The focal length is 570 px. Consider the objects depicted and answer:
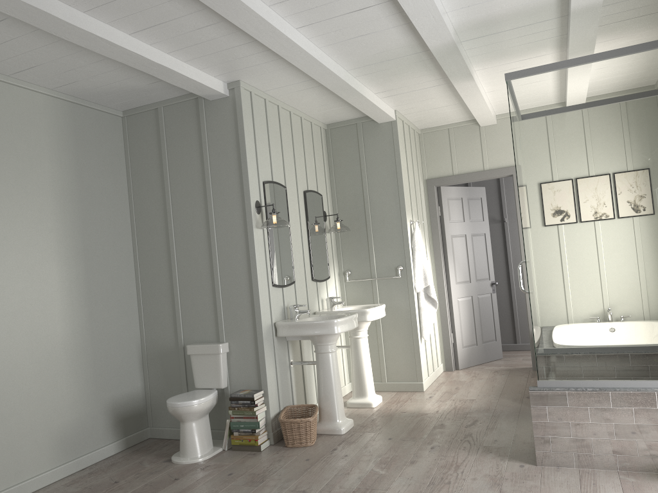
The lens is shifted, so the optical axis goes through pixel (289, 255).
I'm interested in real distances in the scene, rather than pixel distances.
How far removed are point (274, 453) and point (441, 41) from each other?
3.04 meters

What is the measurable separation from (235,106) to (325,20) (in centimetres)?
116

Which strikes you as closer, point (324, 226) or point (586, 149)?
point (586, 149)

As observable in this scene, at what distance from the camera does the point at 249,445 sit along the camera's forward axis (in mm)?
4140

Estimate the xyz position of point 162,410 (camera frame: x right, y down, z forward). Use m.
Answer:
(-1.05, 1.29, 4.72)

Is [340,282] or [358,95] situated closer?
[358,95]

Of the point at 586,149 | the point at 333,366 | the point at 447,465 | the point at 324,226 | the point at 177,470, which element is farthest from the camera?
the point at 324,226

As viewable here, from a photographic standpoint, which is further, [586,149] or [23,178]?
[23,178]

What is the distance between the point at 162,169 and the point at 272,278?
1295 millimetres

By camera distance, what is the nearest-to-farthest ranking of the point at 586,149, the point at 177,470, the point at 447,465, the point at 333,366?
the point at 586,149 < the point at 447,465 < the point at 177,470 < the point at 333,366

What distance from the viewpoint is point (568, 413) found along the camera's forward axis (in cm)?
329

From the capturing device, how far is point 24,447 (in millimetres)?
3696

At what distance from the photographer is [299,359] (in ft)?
15.9

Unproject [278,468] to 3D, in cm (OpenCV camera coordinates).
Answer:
(-7, 140, 373)

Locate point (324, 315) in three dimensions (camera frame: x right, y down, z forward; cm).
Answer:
(30, 51, 478)

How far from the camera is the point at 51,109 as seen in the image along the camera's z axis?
13.7 ft

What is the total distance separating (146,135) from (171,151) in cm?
30

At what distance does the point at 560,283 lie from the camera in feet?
11.0

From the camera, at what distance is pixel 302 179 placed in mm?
5283

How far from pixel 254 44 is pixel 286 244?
169 centimetres

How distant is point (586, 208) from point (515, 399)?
7.42ft

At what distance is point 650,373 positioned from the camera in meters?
3.15

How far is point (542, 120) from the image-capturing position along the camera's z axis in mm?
3367
